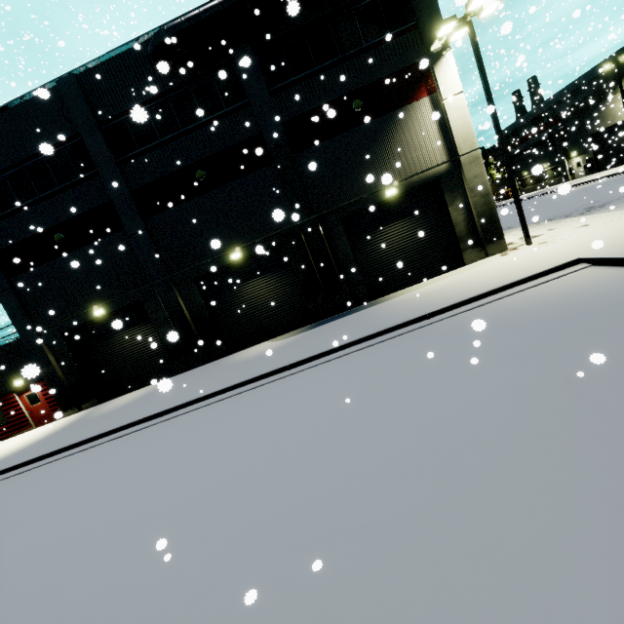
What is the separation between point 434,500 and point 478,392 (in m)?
2.48

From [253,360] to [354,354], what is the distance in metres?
5.19

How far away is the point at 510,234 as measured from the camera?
1898cm

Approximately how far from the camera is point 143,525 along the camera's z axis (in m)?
5.69

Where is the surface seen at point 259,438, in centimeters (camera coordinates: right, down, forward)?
(-119, 288, 713)

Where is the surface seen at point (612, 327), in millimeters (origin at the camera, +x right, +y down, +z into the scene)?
(5781, 290, 5996)

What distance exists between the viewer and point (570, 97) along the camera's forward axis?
3775 cm

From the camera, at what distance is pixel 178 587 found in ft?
13.5

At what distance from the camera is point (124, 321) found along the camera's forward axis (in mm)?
16859

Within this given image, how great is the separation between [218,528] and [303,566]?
182 cm

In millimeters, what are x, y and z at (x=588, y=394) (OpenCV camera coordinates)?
(4077, 1215, 4602)

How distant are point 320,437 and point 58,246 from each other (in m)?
17.3

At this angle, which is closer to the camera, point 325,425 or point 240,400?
point 325,425

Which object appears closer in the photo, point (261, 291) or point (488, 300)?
point (488, 300)

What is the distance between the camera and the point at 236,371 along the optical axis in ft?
41.4

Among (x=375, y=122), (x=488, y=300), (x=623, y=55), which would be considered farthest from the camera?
(x=623, y=55)

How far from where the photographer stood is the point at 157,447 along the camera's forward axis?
29.5ft

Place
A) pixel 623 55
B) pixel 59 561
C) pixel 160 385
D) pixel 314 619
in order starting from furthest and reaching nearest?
pixel 623 55, pixel 59 561, pixel 314 619, pixel 160 385

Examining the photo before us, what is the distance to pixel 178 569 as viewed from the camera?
438cm

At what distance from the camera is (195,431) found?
8992mm

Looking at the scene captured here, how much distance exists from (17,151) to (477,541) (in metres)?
22.4

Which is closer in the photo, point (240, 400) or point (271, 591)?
point (271, 591)

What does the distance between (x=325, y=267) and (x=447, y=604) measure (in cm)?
1353
